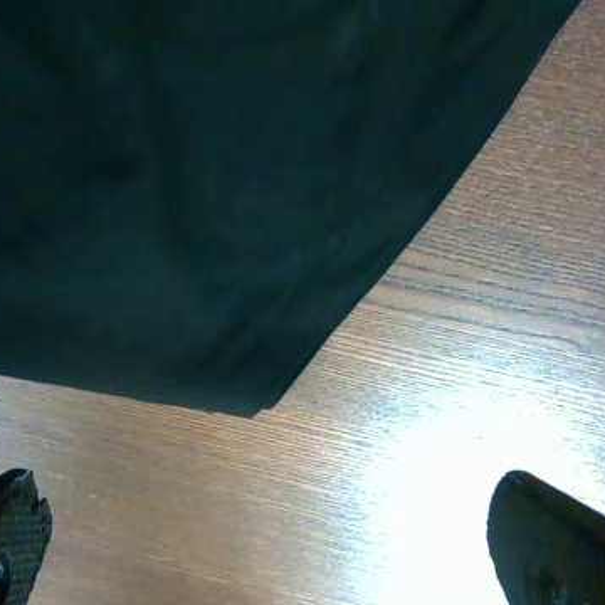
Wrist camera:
The photo places the black fabric located at (x=81, y=194) at a depth of 0.235 m.
To be in line with the black fabric located at (x=81, y=194), the fingertips should slide 0.080 m left.
As shown by the wrist cam, the gripper reaches the black fabric located at (x=81, y=194) in aim by moving up.
